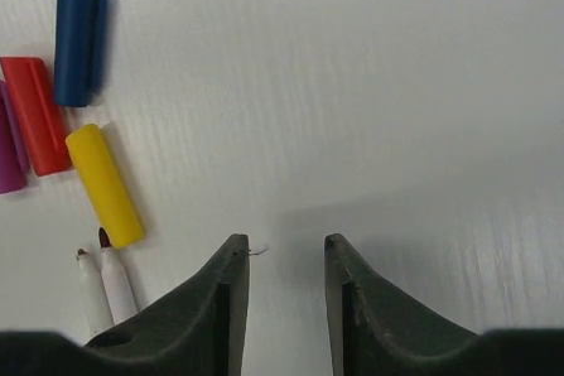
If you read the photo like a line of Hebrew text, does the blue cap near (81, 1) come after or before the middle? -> After
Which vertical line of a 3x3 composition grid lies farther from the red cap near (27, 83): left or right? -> Right
